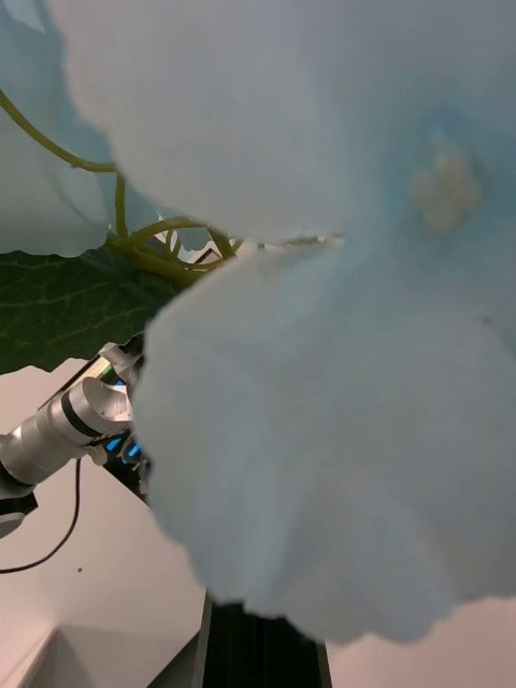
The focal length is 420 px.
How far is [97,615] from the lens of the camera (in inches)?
95.10

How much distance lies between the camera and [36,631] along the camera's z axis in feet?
7.890

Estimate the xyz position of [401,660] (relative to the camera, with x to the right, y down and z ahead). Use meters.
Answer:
(0.141, 0.299, 0.396)

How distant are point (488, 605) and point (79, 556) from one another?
2527 millimetres

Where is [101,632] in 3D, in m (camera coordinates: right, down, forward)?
(-0.876, 1.669, 2.426)

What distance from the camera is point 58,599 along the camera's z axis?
2.394 meters

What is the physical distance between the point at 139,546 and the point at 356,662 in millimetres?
2241

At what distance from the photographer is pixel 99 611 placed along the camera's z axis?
7.917ft

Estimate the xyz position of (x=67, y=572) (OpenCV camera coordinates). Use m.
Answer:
(-1.054, 1.292, 2.379)

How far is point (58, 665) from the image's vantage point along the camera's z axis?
2.427 m

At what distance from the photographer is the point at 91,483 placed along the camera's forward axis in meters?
2.316

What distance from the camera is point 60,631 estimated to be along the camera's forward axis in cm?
241.1

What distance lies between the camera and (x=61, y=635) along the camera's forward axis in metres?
2.414

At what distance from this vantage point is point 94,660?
2438 millimetres

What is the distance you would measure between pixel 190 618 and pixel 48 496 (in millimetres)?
1103
